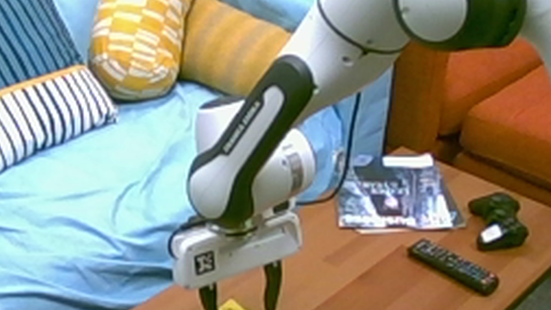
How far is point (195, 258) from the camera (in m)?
1.202
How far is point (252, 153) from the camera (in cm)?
99.8
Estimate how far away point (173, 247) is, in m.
1.195
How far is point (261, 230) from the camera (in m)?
1.247
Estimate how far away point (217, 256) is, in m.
1.219
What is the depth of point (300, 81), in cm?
93.4
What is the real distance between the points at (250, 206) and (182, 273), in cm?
20.0
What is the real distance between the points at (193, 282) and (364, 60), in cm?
43.1
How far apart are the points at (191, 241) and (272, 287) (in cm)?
17.0
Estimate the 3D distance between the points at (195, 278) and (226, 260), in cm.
5.2
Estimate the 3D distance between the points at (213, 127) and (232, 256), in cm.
19.8
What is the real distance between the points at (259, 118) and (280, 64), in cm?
6.8
